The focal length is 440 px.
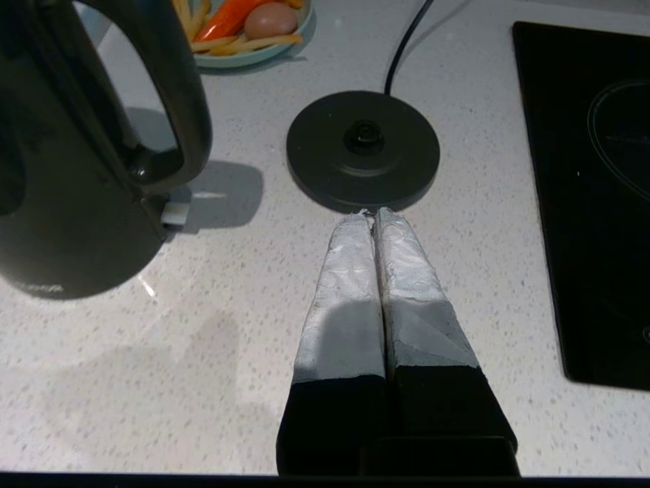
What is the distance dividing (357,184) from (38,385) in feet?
0.916

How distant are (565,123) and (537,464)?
1.071 ft

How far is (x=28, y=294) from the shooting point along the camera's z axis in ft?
1.068

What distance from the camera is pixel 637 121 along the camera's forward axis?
444 mm

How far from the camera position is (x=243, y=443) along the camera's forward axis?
0.285 m

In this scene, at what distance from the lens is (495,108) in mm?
449

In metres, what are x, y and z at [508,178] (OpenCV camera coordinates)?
(0.171, -0.061, 0.404)

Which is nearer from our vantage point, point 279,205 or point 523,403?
point 523,403

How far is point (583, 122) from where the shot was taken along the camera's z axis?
44.0cm

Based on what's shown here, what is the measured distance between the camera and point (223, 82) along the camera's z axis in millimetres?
456

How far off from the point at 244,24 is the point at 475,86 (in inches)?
10.18

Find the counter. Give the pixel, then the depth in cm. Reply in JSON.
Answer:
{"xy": [168, 366], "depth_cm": 30.8}

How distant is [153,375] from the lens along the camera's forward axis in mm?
304

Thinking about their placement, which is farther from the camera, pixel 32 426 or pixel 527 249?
pixel 527 249

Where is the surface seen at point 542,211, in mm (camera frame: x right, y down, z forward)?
(192, -29, 383)

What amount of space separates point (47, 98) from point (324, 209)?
219 millimetres

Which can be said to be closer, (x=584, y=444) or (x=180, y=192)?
(x=584, y=444)

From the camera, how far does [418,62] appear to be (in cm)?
47.9
